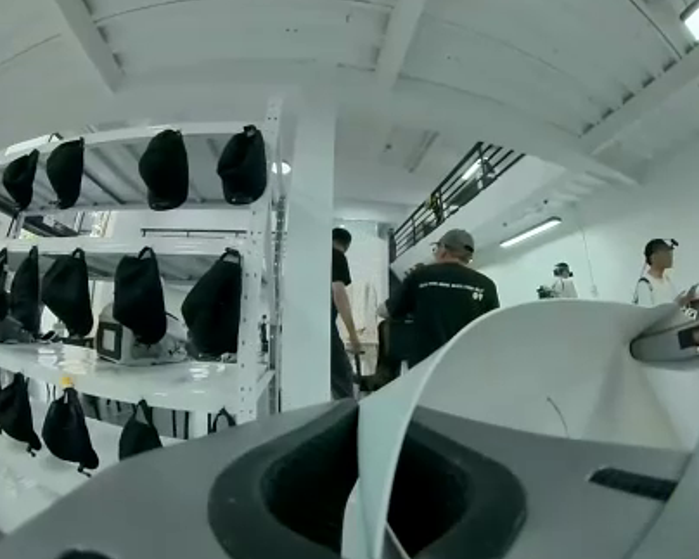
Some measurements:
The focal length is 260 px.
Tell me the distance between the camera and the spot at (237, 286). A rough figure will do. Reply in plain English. That's 0.6 m.
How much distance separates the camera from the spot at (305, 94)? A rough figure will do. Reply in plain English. Looks like 1.4 m.
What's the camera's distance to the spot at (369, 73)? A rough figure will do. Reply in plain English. The spot at (369, 73) sits about 1.5 m away.
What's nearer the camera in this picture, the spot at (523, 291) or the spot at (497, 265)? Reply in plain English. The nearer one is the spot at (523, 291).
